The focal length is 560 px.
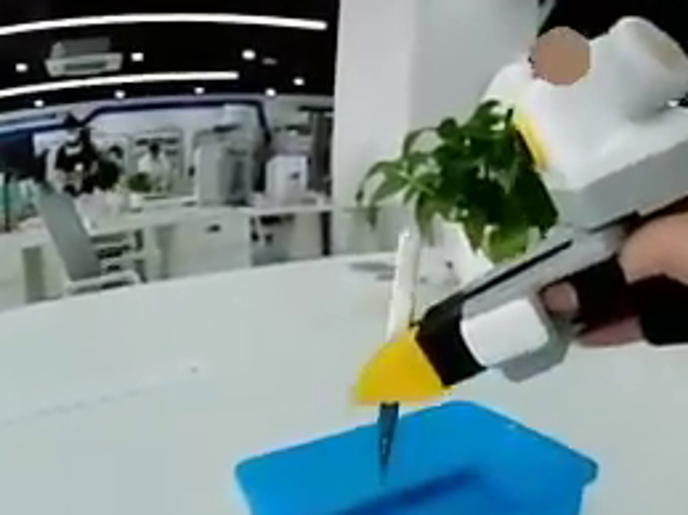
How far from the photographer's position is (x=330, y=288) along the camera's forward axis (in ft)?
3.202

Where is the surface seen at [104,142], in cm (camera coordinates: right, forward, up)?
(-229.8, 493.2, 114.8)

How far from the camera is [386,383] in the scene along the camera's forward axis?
0.236 m

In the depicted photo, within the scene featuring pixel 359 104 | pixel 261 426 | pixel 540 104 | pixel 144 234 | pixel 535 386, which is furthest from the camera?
pixel 359 104

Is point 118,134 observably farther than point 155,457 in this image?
Yes

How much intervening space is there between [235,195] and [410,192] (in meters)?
2.666

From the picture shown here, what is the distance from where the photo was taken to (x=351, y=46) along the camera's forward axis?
357.0cm

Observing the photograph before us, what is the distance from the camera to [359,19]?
3.492m

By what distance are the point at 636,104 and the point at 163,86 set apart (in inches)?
214.05

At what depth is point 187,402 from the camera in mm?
516

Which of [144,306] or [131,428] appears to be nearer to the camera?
[131,428]

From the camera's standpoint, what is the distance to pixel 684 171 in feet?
0.590

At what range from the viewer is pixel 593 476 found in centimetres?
26.2

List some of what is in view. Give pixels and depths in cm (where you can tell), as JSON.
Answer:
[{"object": "tweezers", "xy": [383, 434]}, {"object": "potted plant", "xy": [468, 181], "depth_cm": 73.5}]

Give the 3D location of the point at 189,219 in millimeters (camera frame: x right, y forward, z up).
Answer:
(-765, 2703, 205)

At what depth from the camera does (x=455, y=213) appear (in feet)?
2.490

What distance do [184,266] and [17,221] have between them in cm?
268.6

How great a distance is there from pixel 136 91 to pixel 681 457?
17.893 feet
